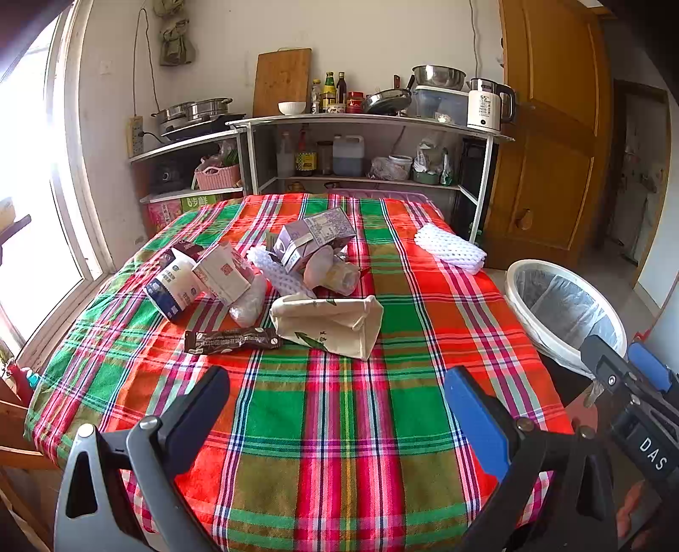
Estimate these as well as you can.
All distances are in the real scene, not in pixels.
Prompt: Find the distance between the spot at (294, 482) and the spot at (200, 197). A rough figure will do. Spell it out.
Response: One hundred twenty-nine centimetres

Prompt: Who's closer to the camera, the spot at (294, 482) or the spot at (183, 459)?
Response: The spot at (183, 459)

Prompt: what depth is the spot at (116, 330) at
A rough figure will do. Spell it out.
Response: Twenty-three centimetres

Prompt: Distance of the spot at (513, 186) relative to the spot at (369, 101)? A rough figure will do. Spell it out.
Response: Seventy-eight centimetres

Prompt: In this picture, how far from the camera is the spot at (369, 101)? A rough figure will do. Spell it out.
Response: Eighty-five centimetres

